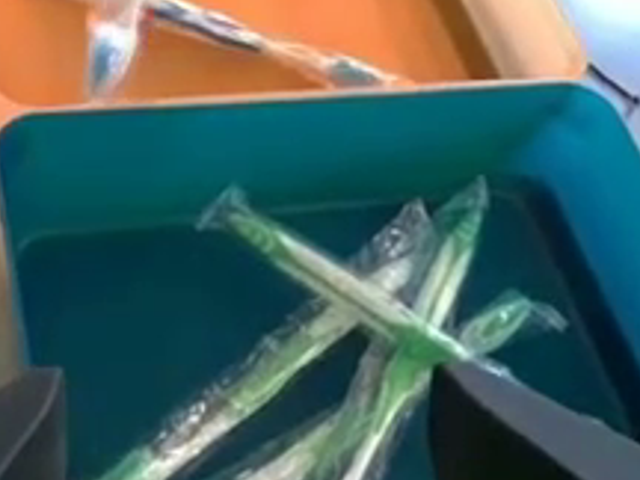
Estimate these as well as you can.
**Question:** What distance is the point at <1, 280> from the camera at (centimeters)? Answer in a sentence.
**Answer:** Along the camera's viewing axis, the point at <1, 280> is 34.8 centimeters out.

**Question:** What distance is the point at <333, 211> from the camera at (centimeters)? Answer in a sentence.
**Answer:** Along the camera's viewing axis, the point at <333, 211> is 41.8 centimeters out.

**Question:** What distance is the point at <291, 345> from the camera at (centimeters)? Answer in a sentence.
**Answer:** Along the camera's viewing axis, the point at <291, 345> is 36.7 centimeters out.

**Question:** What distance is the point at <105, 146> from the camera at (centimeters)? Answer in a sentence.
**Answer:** Along the camera's viewing axis, the point at <105, 146> is 34.6 centimeters out.

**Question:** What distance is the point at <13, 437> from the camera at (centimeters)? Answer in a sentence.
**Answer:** Along the camera's viewing axis, the point at <13, 437> is 8.0 centimeters out.

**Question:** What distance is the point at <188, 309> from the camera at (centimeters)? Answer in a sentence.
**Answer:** Along the camera's viewing axis, the point at <188, 309> is 37.1 centimeters out.

